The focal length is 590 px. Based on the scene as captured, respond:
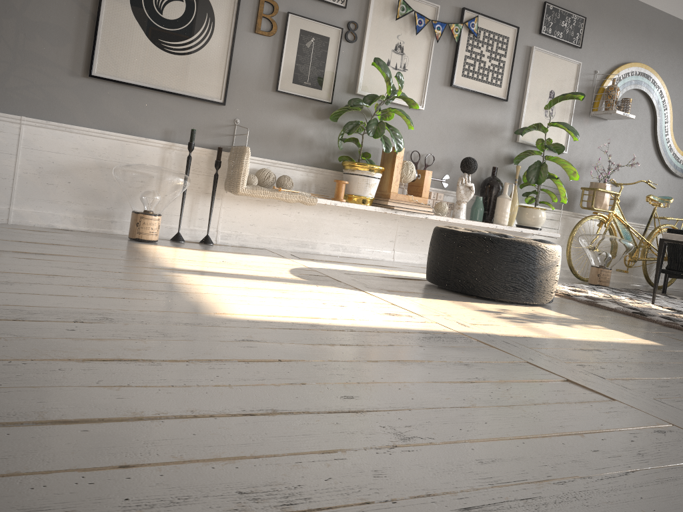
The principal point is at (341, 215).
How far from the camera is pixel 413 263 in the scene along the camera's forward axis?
4.51 meters

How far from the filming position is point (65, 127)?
3361mm

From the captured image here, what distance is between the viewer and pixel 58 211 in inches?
134

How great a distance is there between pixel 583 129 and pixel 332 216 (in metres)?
2.58

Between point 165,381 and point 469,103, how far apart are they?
12.9 feet

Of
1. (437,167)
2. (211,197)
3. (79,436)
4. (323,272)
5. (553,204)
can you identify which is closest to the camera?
(79,436)

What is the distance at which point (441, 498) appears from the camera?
0.88m

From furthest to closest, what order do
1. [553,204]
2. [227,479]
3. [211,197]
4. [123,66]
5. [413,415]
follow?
[553,204] → [211,197] → [123,66] → [413,415] → [227,479]

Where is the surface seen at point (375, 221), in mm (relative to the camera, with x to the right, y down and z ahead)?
(255, 39, 4379)

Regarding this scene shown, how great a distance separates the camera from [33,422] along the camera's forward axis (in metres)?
0.92

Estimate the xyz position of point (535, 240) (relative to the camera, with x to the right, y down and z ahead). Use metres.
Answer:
(1.07, 0.14, 3.23)

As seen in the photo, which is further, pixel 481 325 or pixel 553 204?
pixel 553 204

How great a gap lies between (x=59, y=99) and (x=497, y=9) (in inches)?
130

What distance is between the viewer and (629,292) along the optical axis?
4.62m

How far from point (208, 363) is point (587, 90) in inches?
191

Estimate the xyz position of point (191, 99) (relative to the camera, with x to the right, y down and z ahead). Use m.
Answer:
(-0.94, -0.73, 3.69)

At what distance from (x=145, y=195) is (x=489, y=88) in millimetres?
2853

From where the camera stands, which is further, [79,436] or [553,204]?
[553,204]

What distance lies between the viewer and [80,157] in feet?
11.2

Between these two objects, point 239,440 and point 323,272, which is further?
point 323,272

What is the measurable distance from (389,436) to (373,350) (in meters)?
0.60

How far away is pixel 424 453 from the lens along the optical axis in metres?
1.03

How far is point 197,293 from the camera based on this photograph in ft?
6.95
